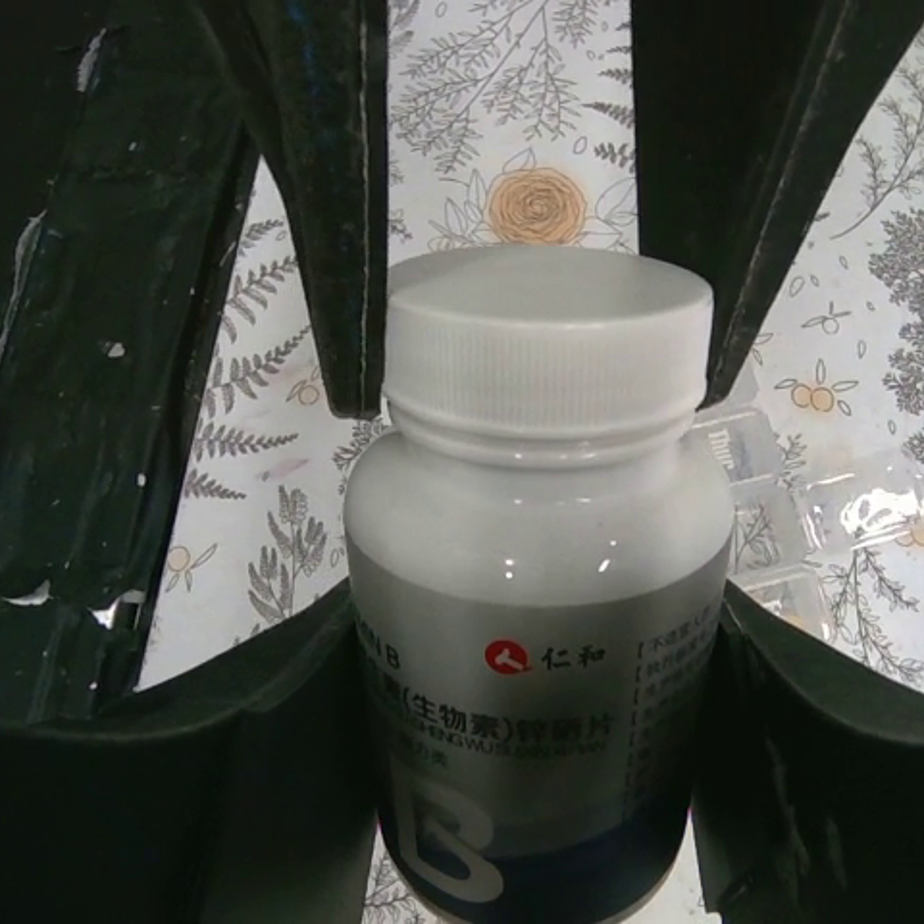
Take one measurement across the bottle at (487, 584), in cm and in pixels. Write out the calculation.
Physical span: about 4.5 cm
Opposite edges: (351, 584), (722, 584)
Apparent span = 722 - 351 = 371 px
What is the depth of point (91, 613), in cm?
25.7
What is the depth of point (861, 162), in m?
0.316
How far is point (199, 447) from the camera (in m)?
0.271
